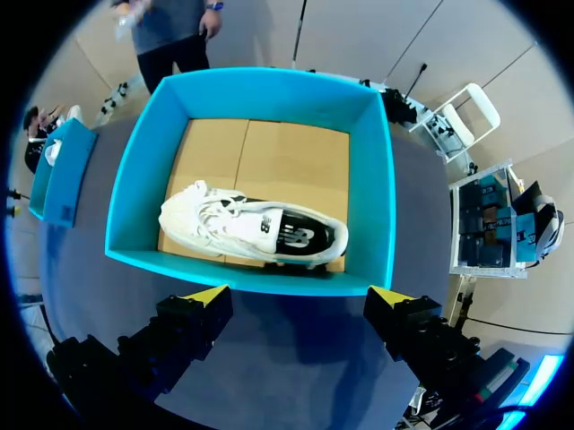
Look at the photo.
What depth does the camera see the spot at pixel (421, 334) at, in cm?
Close to 5 cm.
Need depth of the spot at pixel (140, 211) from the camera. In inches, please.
9 in.
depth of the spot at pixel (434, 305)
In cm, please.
The depth is 7 cm.
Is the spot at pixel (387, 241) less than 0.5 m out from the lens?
yes
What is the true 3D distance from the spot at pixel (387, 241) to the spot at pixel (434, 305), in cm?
Around 14 cm, point to point.
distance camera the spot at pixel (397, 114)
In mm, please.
1291 mm.
